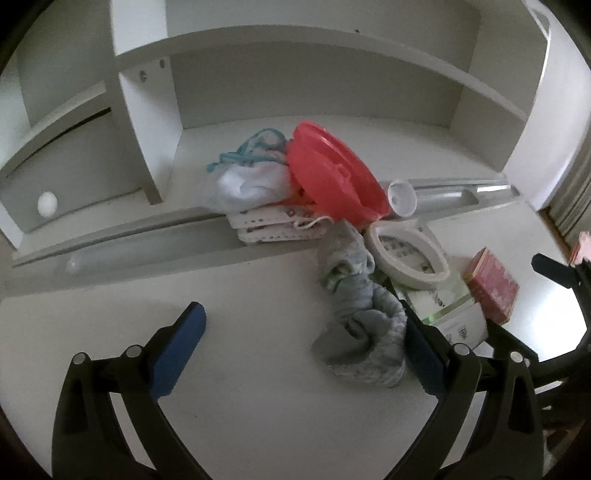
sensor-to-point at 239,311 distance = 12.3 centimetres
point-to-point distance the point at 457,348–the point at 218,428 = 11.5 centimetres
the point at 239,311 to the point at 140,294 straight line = 7.2 centimetres
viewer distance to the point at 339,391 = 9.7 centimetres
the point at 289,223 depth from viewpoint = 15.3 centimetres
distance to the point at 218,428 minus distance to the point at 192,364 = -2.1 centimetres
